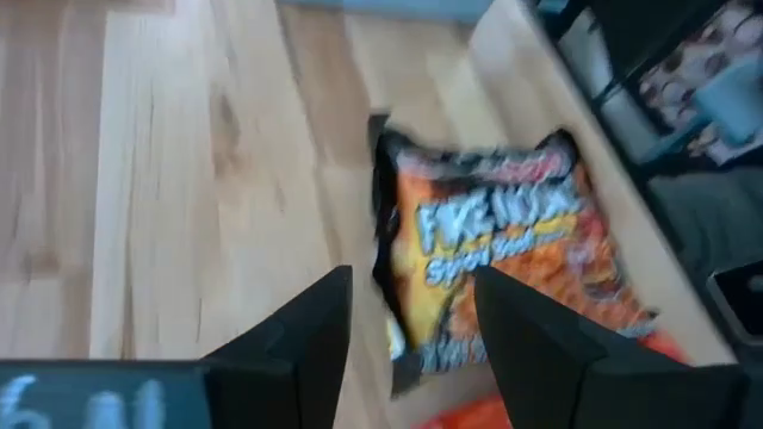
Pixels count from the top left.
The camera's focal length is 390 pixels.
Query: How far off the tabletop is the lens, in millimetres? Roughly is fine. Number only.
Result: 158
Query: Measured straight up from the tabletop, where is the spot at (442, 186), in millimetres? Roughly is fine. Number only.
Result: 33
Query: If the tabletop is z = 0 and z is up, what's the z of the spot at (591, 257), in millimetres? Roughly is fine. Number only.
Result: 32
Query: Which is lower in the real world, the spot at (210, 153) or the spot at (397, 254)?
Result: spot at (210, 153)
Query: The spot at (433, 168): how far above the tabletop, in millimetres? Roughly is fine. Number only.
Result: 31
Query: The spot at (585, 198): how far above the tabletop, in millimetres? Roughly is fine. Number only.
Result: 32
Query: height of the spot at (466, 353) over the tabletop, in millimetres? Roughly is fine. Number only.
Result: 31
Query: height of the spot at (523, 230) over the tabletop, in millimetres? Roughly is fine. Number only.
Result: 35
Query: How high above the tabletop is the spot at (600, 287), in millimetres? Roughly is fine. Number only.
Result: 31
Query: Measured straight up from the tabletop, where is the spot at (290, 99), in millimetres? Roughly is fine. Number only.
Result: 0
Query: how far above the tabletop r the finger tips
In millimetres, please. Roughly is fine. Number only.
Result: 62
